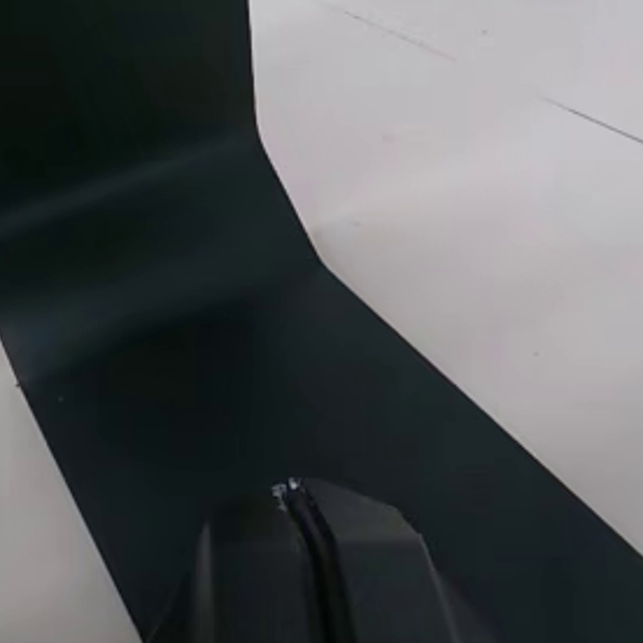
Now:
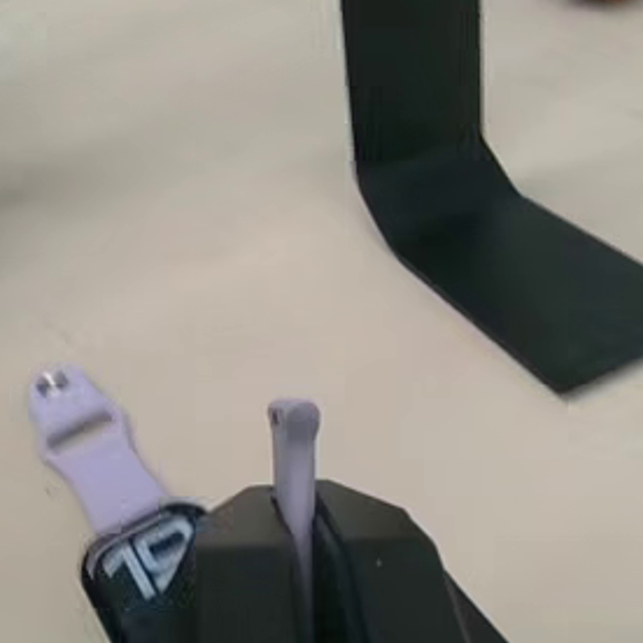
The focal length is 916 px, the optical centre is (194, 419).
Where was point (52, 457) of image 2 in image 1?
out of view
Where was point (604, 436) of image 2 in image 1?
out of view
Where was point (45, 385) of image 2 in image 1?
out of view
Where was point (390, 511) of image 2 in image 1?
on the gripper
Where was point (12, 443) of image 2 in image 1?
out of view
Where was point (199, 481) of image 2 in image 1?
out of view
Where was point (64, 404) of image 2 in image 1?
out of view
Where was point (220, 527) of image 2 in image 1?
on the gripper
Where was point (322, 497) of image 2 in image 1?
on the gripper
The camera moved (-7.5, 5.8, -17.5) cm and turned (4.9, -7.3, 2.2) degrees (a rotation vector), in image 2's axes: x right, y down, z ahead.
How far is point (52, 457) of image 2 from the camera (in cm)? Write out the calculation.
Same point in image 1: out of view, so can't triangulate
Estimated depth: about 26.9 cm
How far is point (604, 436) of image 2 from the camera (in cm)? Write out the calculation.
Same point in image 1: out of view, so can't triangulate
Estimated depth: about 22.9 cm
